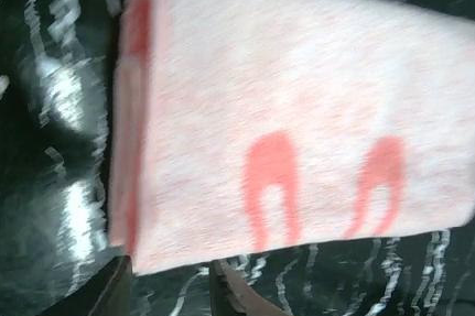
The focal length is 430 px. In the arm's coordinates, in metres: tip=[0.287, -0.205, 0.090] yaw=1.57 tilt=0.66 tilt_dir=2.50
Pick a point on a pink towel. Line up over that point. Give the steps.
Pink towel: at (292, 112)
Where the gripper would land: (132, 230)
Error right in the picture ~ 0.088 m
Error up in the picture ~ 0.045 m
Picture right, in the arm's axes = (cos(yaw), sin(yaw)) = (cos(1.57), sin(1.57)) = (0.001, 1.000)
Picture up, in the arm's axes = (-sin(yaw), cos(yaw)) = (-1.000, 0.001)
Move = error right * picture right + error up * picture up = 0.088 * (0.001, 1.000) + 0.045 * (-1.000, 0.001) = (-0.045, 0.088) m
New position = tip + move = (0.287, -0.205) + (-0.045, 0.088) = (0.242, -0.117) m
Length of the move = sqrt((-0.045)**2 + 0.088**2) = 0.099 m
Lined up to begin with (within 0.02 m)? 0.099 >= 0.02, so no
